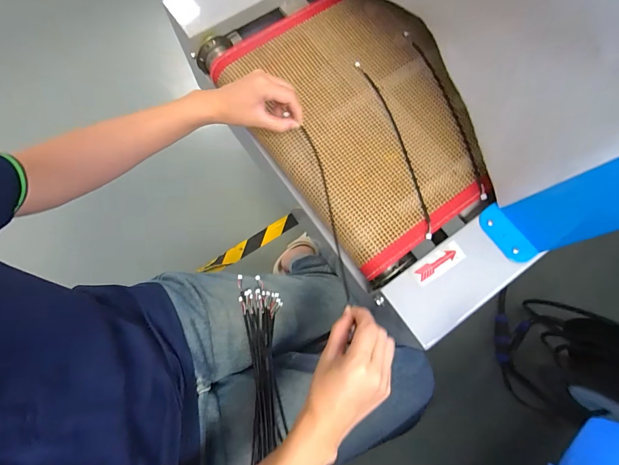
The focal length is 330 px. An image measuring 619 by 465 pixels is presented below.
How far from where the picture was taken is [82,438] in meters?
0.264

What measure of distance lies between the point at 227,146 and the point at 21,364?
3.068ft

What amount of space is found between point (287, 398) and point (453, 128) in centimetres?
43.9

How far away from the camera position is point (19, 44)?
1.566 metres

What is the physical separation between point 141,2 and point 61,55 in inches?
19.31

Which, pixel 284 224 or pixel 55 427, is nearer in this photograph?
pixel 55 427

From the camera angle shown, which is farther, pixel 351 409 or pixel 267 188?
pixel 267 188

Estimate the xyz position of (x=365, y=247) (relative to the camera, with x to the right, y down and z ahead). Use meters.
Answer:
(0.072, 0.019, 0.429)

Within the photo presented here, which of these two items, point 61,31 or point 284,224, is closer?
point 284,224

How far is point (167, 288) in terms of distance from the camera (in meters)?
0.458

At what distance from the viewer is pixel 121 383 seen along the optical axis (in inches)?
12.51

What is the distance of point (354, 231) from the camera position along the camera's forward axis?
1.425 feet

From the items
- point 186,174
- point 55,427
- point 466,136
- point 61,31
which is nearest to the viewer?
point 55,427

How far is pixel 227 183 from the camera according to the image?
3.788ft

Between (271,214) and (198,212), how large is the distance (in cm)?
26.0

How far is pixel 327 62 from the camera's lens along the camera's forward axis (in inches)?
19.53

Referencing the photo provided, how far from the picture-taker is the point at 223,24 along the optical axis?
0.494m

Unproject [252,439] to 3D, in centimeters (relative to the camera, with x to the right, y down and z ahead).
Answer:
(-7.1, 26.0, 41.7)

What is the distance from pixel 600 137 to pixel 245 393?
0.476m

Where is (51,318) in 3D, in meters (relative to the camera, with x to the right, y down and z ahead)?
(-0.220, 0.073, 0.281)

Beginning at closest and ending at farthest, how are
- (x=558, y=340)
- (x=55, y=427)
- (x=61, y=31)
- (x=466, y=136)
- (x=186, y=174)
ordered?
1. (x=55, y=427)
2. (x=466, y=136)
3. (x=558, y=340)
4. (x=186, y=174)
5. (x=61, y=31)

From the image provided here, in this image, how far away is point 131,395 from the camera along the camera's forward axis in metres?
0.324

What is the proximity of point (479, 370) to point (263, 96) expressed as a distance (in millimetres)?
895
